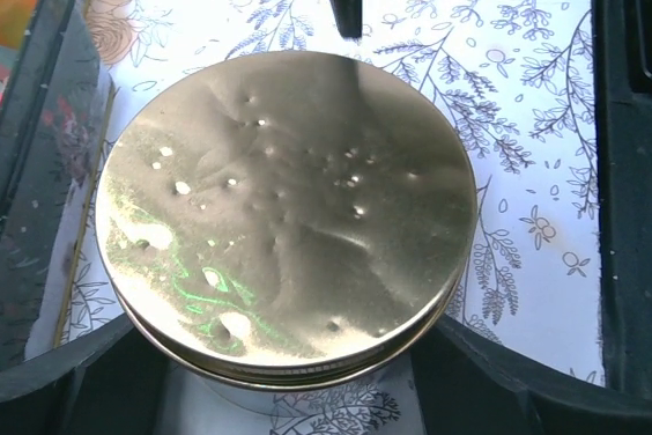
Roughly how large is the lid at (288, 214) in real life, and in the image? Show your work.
Actual size ≈ 7.9 cm
Edges: (96, 214), (475, 214)
Size in pixels = 475 - 96 = 379 px
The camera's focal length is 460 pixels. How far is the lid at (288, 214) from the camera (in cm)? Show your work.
Distance from the camera = focal length * actual size / size in pixels = 460 * 7.9 / 379 = 9.6 cm
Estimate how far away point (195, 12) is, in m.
0.227
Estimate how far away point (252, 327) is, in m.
0.083
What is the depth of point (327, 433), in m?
0.137
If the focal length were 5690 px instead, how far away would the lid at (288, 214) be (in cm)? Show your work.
Distance from the camera = focal length * actual size / size in pixels = 5690 * 7.9 / 379 = 118.6 cm
